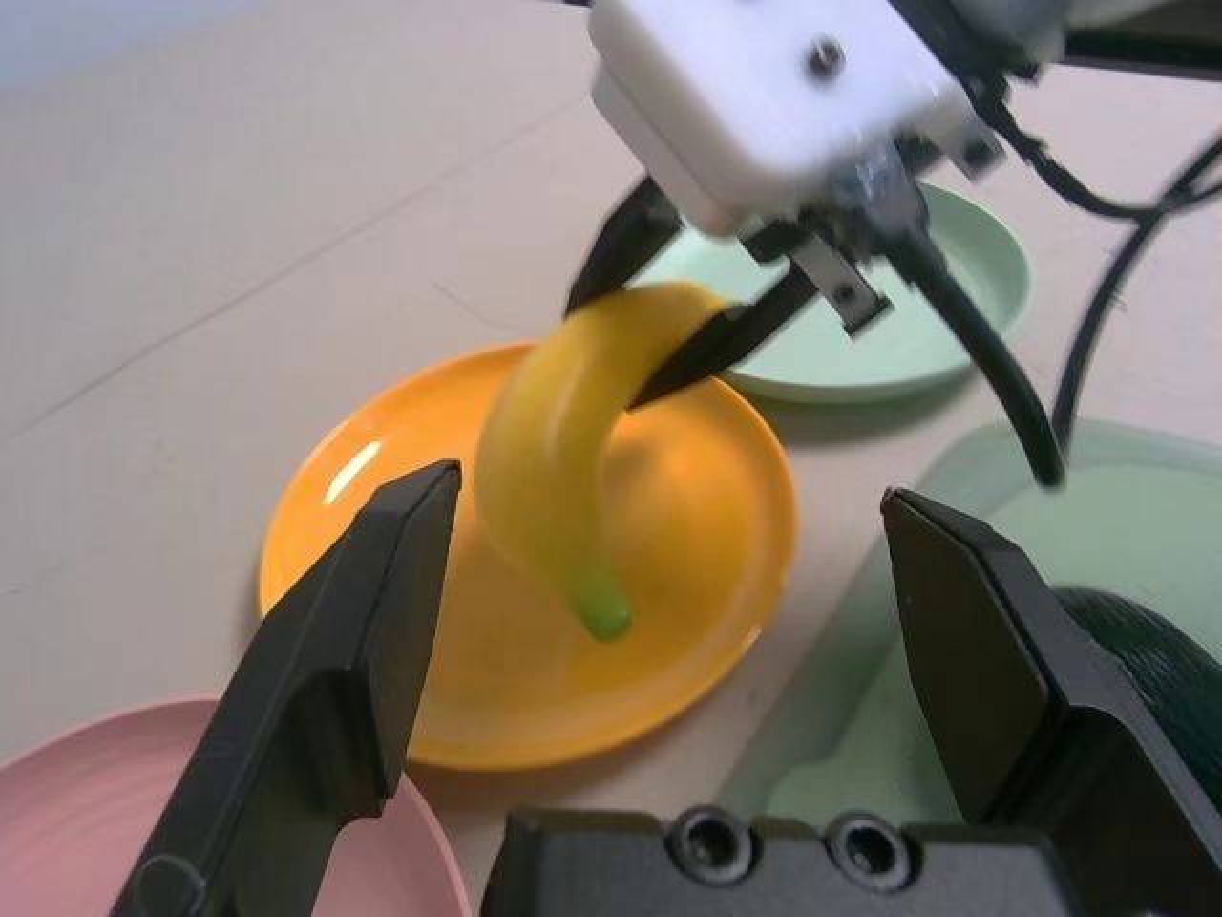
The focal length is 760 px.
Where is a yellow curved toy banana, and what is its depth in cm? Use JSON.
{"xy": [558, 409], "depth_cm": 23.2}
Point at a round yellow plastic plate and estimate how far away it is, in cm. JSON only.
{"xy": [524, 692], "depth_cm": 24.8}
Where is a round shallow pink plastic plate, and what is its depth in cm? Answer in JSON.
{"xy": [388, 870], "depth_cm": 21.0}
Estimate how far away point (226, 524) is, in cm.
32.1
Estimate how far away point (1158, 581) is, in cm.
24.0
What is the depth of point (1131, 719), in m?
0.07
